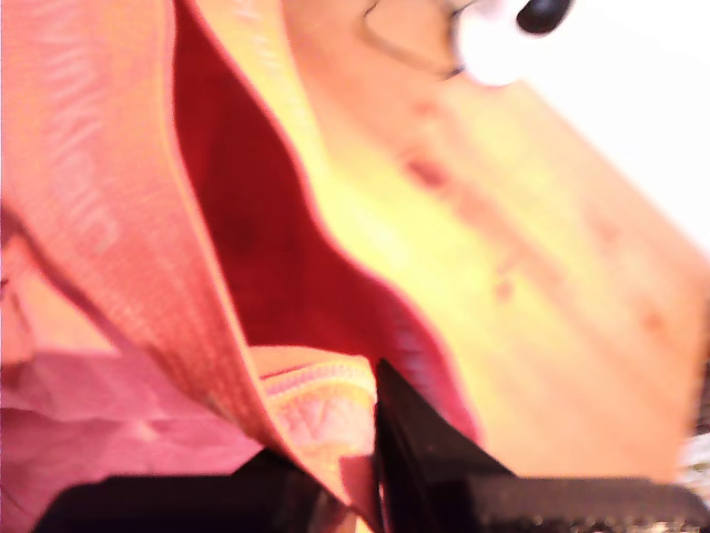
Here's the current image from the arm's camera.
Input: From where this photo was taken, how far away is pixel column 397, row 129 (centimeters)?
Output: About 42.1 centimeters.
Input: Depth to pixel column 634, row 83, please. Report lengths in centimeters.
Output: Close to 51.5 centimeters.
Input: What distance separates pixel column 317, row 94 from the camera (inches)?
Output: Roughly 15.6 inches.
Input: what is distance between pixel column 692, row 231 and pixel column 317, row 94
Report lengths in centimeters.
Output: Estimated: 44.3 centimeters.
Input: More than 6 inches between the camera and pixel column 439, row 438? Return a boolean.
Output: False
